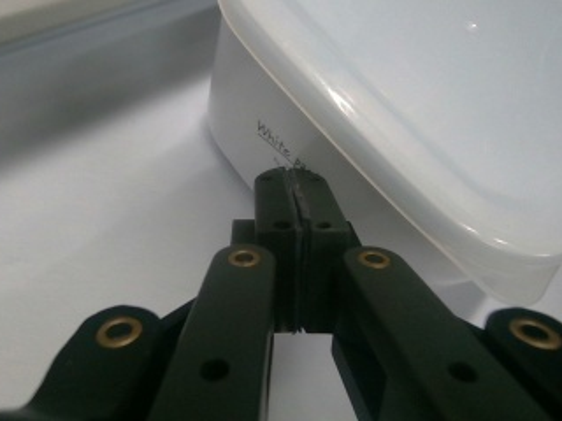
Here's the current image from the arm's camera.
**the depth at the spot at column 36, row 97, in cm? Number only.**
13.0

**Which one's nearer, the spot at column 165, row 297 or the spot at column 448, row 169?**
spot at column 448, row 169

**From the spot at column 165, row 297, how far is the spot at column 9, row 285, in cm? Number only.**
4.3

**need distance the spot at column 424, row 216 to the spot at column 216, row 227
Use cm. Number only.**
7.0

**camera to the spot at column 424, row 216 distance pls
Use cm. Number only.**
8.4

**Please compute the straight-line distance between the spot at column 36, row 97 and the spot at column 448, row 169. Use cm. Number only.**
13.5

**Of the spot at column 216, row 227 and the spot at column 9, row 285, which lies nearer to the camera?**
spot at column 9, row 285

